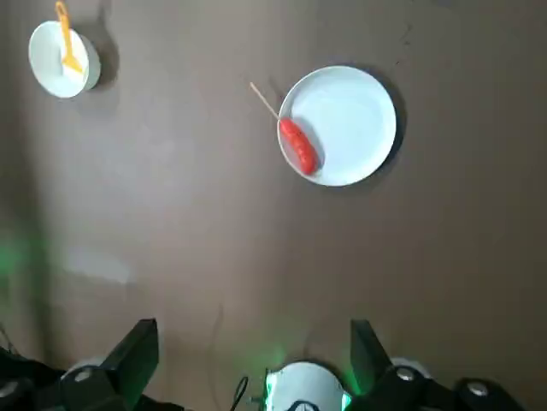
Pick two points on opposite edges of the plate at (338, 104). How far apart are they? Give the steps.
True size ≈ 18.6 cm
Opposite edges: (337, 66), (337, 185)
Size in pixels = 185 − 66 = 119 px
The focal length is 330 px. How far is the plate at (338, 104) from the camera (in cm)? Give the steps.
Distance from the camera = focal length × true size / size in pixels = 330 × 18.6 / 119 = 51.6 cm
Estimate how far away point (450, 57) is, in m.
0.472
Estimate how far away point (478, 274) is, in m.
0.560
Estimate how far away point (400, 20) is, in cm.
47.3
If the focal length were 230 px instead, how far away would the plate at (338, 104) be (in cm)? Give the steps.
Distance from the camera = focal length × true size / size in pixels = 230 × 18.6 / 119 = 35.9 cm
